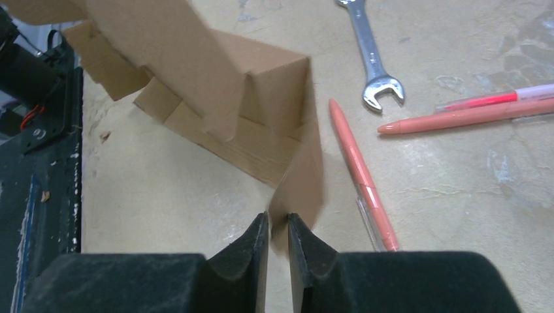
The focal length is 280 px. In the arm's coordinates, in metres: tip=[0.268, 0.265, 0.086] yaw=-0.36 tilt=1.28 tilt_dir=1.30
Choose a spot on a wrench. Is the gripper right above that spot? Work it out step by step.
Wrench: at (381, 84)
Where the gripper would land: (278, 210)
Gap right in the image ≈ 0.069 m
Gap up in the image ≈ 0.122 m
Image right, in the arm's axes = (cos(yaw), sin(yaw)) = (cos(-0.36), sin(-0.36)) = (0.936, -0.352)
Image up, in the arm's axes = (-sin(yaw), cos(yaw)) = (0.352, 0.936)
Move = gap right · image right + gap up · image up = 0.069 · (0.936, -0.352) + 0.122 · (0.352, 0.936) = (0.108, 0.090) m
New position = tip + move = (0.268, 0.265) + (0.108, 0.090) = (0.376, 0.355) m
Distance to move = √(0.108² + 0.090²) = 0.141 m
Lined up (within 0.02 m)? 0.141 ≥ 0.02, so no
